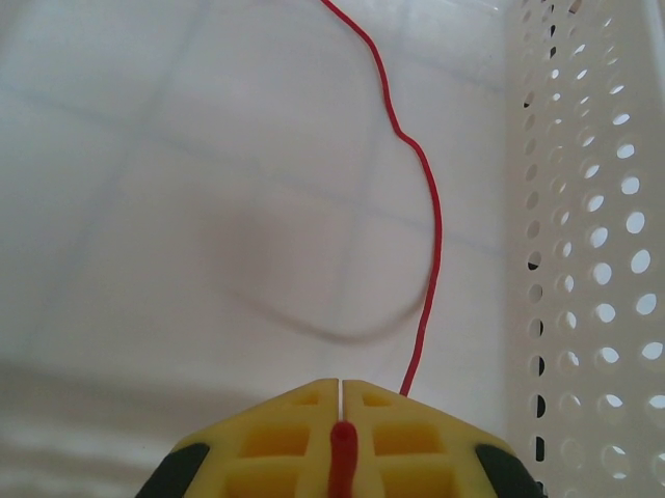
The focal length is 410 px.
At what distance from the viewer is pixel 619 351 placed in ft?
0.423

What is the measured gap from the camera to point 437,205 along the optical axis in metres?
0.195

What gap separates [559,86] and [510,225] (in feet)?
0.222

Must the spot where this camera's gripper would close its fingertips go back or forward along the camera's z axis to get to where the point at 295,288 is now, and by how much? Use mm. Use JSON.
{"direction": "forward", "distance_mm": 72}

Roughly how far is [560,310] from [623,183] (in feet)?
0.167

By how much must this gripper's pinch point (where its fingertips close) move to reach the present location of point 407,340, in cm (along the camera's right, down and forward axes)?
(3.0, 0.3, 7.6)

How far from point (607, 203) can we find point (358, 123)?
11.1cm

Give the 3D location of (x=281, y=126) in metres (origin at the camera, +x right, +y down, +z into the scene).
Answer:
(-0.023, -0.058, 0.190)

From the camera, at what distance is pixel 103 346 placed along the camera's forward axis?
0.469 ft

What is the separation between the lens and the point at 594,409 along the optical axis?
13.2cm

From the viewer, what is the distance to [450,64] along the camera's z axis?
0.747 feet

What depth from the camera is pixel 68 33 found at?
0.180 meters

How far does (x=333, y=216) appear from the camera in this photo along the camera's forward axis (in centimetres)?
18.1

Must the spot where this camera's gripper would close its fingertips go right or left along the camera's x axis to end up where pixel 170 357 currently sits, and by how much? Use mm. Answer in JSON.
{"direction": "left", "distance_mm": 59}

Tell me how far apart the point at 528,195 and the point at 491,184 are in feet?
0.069

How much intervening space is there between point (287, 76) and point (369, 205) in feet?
0.252

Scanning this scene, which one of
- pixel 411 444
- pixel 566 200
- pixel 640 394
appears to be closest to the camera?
pixel 411 444

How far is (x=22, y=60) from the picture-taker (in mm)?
171

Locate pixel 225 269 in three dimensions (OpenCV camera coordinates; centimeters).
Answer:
(-4.1, 0.7, 16.2)

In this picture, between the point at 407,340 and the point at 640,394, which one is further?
the point at 407,340

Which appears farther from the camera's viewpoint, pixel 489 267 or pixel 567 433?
pixel 489 267

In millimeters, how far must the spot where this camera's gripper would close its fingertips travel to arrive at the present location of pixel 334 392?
12

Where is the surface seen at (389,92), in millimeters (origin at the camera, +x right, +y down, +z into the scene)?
(30, -81, 210)

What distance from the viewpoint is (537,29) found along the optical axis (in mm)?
215

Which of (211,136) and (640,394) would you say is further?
(211,136)

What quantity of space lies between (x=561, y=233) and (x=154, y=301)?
0.162 m

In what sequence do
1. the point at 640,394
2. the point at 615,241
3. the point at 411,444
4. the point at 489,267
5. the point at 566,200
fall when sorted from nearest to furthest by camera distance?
the point at 411,444, the point at 640,394, the point at 615,241, the point at 566,200, the point at 489,267
